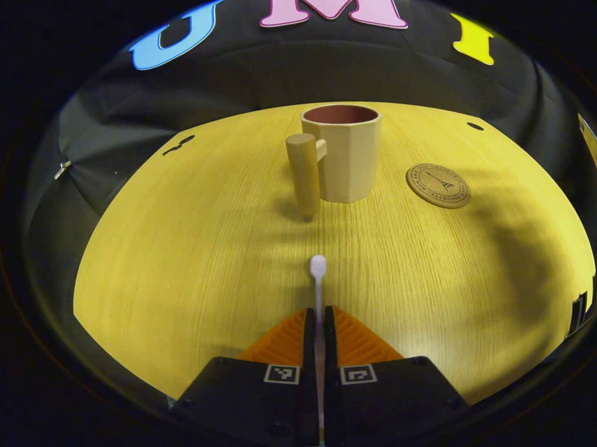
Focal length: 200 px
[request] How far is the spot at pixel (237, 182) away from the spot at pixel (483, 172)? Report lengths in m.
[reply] Best guess: 0.392m.
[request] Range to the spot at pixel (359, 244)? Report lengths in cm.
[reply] 17.7cm or so.
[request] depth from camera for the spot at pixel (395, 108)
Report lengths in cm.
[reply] Close to 39.0cm.
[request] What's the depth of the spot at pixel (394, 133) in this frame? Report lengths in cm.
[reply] I'd estimate 30.3cm.
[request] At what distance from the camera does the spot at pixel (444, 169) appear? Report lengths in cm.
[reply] I'd say 22.3cm.
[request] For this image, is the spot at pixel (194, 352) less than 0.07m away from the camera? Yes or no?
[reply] no
